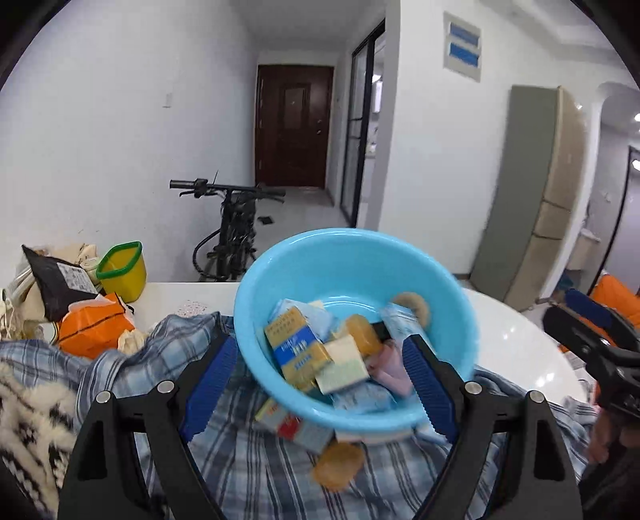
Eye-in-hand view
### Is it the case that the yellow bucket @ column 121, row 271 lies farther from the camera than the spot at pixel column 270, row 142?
no

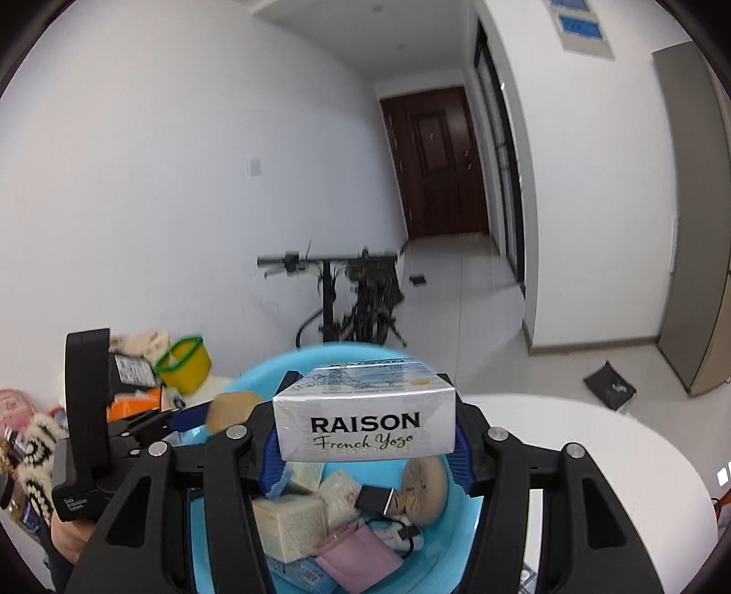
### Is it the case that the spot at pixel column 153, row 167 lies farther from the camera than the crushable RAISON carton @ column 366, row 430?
yes

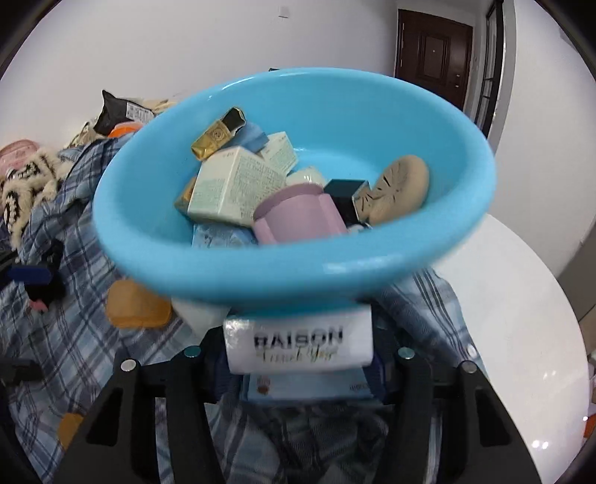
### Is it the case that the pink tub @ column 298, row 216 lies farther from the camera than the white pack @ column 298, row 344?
yes

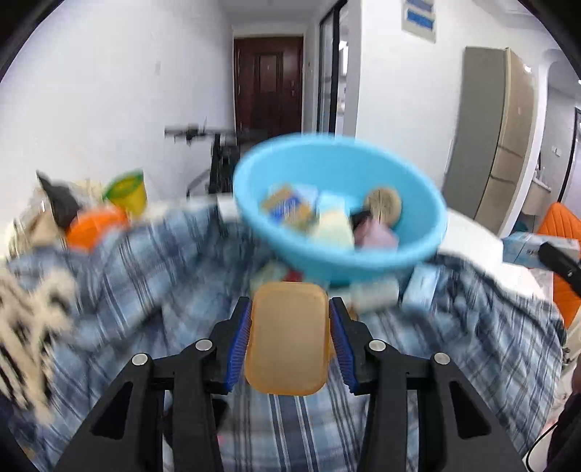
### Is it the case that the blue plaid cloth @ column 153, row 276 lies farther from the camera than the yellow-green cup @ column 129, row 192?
no

